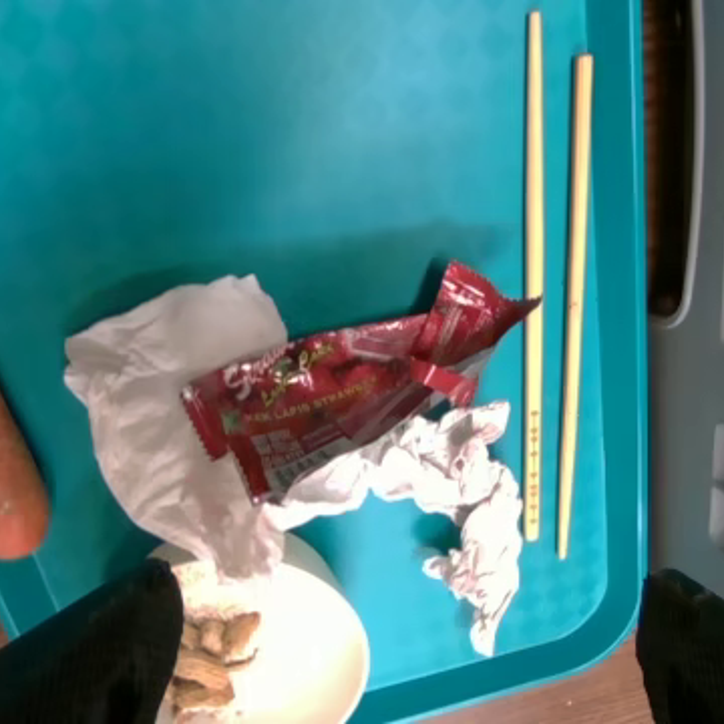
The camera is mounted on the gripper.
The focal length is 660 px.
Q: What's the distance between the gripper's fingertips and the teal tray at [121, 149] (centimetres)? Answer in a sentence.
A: Measured from the fingertips, the teal tray at [121, 149] is 21.2 cm away.
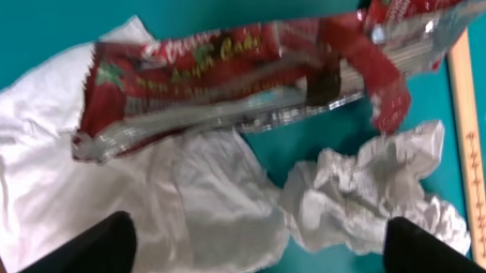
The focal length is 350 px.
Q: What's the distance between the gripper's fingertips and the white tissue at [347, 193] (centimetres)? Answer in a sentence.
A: Measured from the fingertips, the white tissue at [347, 193] is 5.3 cm away.
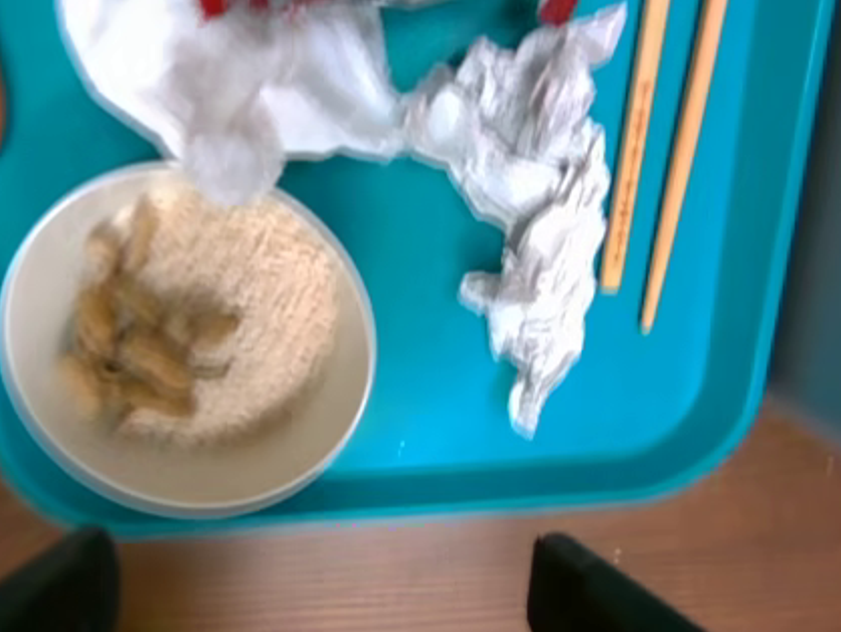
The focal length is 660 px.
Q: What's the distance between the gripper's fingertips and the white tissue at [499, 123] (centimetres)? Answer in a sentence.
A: Measured from the fingertips, the white tissue at [499, 123] is 16.4 cm away.
